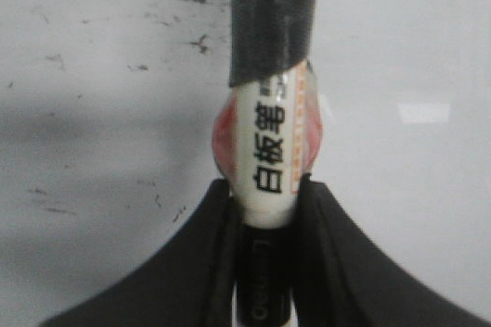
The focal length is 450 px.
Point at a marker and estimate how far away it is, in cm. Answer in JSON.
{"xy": [266, 135], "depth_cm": 10.2}
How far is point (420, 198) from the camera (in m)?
0.216
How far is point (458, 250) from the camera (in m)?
0.242
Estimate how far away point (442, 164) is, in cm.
20.2
